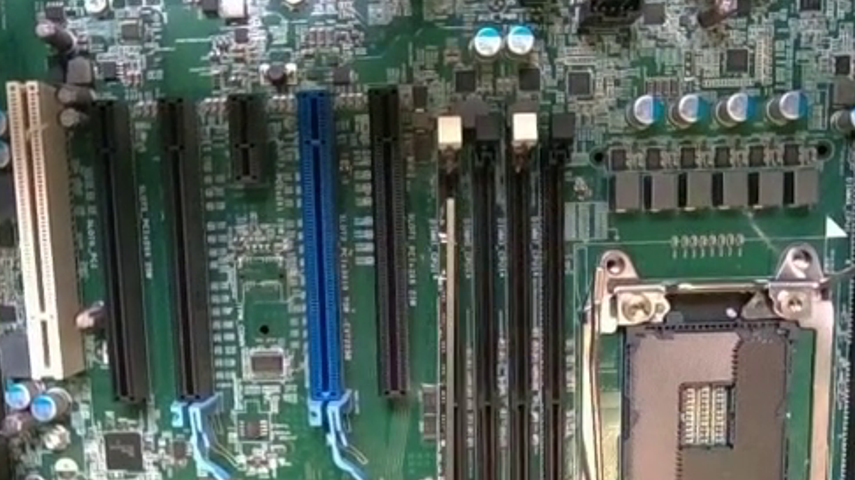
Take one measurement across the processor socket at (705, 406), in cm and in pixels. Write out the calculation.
Physical size: about 7.8 cm
Edges: (579, 410), (830, 403)
Apparent size = sqrt((830 - 579)^2 + (410 - 403)^2) = 251 px
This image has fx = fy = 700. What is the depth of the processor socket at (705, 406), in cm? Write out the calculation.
Depth = focal length * physical size / apparent size = 700 * 7.8 / 251 = 21.8 cm
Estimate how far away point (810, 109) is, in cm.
20.3
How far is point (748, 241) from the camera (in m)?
0.208
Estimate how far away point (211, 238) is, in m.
0.213
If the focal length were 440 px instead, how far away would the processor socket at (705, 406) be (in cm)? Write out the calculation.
Depth = focal length * physical size / apparent size = 440 * 7.8 / 251 = 13.7 cm
